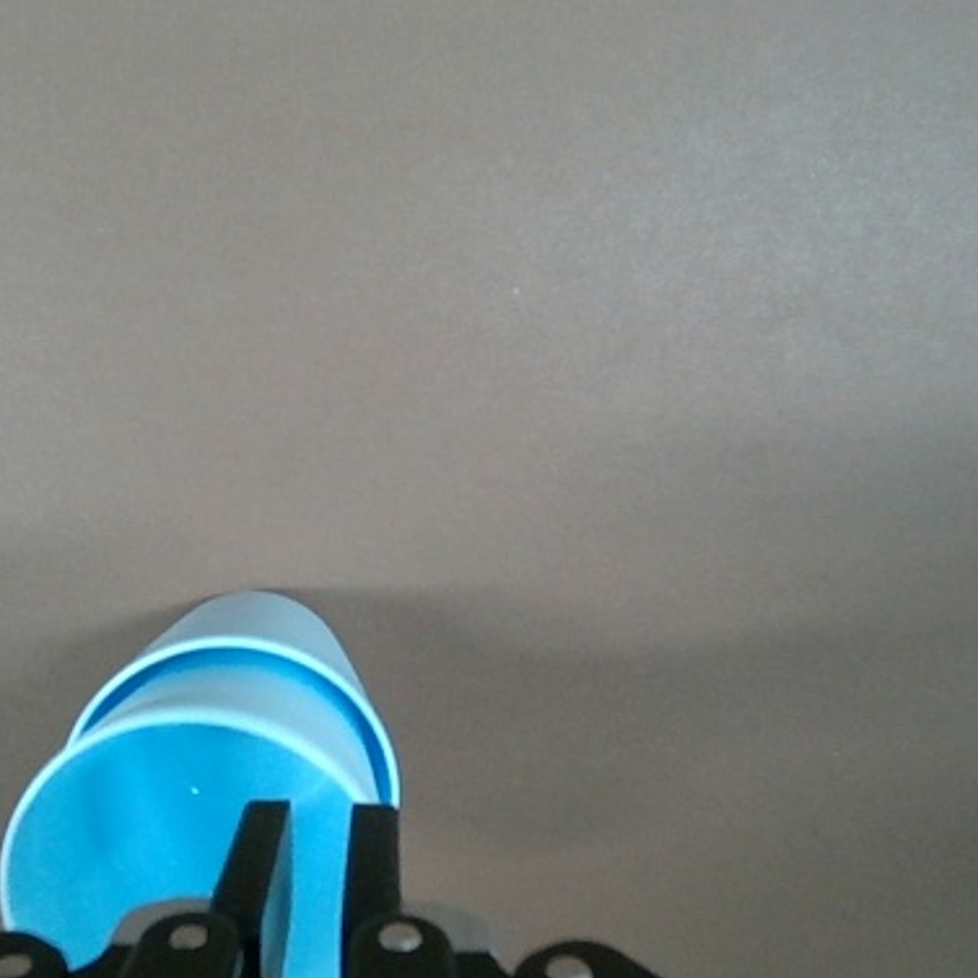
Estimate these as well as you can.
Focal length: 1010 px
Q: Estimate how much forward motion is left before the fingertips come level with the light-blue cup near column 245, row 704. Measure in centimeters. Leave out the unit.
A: 2.0
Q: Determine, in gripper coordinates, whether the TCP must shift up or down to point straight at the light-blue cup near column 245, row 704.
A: up
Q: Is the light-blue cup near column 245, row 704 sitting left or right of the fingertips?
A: left
